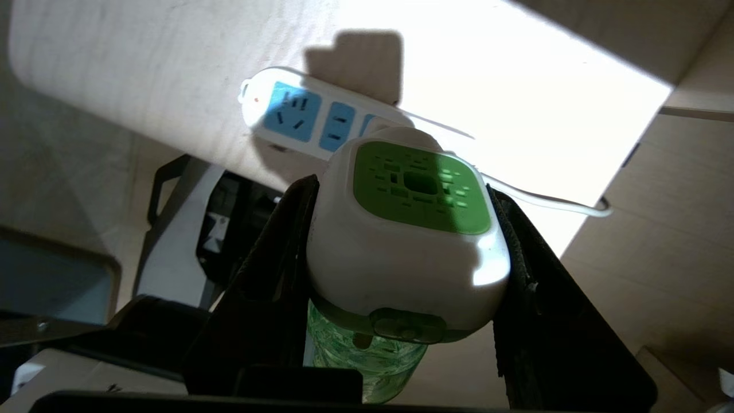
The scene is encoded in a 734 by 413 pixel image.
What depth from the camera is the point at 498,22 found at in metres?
0.269

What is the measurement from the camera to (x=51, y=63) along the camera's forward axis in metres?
0.281

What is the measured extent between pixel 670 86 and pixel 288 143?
29.2 cm

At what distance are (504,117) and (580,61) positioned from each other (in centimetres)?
6.6

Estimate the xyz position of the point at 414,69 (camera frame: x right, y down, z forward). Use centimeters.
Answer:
(3.5, -10.1, 27.8)

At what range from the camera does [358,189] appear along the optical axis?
0.088m

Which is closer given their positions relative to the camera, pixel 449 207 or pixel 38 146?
pixel 449 207

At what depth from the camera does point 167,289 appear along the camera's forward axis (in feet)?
2.911

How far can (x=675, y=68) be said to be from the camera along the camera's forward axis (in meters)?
0.279

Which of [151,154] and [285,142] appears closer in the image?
[285,142]

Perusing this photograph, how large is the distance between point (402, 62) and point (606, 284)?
123.7 cm

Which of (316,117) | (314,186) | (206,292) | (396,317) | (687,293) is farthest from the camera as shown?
(687,293)

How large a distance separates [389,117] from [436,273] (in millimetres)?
211

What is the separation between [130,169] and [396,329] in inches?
45.51

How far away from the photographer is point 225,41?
273 millimetres

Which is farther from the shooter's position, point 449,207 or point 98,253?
point 98,253

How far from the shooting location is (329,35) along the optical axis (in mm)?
271

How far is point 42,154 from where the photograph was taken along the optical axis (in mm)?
1021

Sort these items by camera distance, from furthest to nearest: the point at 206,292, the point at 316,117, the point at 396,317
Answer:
the point at 206,292 → the point at 316,117 → the point at 396,317

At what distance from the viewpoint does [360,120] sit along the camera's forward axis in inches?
10.52

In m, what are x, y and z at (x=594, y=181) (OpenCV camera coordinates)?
(0.187, -0.019, 0.305)

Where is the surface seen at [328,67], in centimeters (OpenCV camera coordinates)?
(-3.0, -10.2, 27.8)

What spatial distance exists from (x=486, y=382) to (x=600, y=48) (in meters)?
1.232
